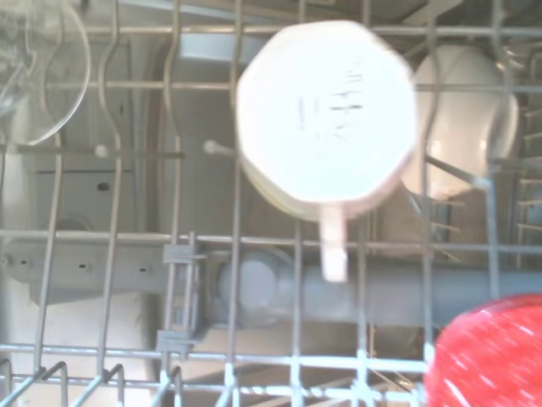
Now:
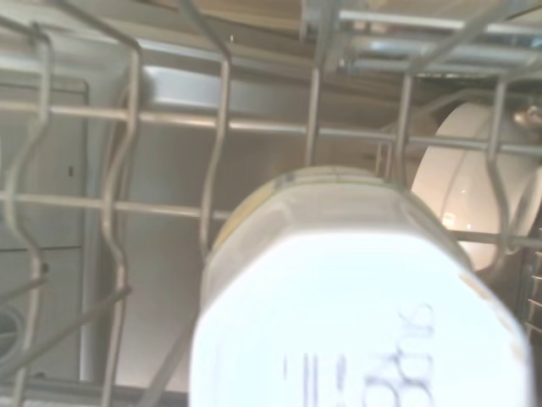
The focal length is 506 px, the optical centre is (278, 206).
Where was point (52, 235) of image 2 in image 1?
[110, 161]
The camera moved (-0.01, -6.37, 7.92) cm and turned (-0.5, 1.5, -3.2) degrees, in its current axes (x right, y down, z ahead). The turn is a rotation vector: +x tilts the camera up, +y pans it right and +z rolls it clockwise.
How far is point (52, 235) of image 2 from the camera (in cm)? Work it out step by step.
Match in image 1: (110, 161)
Lens distortion: small
With the camera's turn undone = (110, 161) rotated by (0.5, -1.5, 3.2) degrees = (98, 146)
Shift in y = 146 - 235 = -89 px
Pixels from centre = 146 - 206 = -60 px
Depth = (focal length * move down - pixels from centre * move ahead) / shift = (506 * (-6.37) - (-60) * 7.92) / (-89) = (-3223.22 - (-475.2)) / (-89) = -2748.02 / (-89) = 30.9 cm
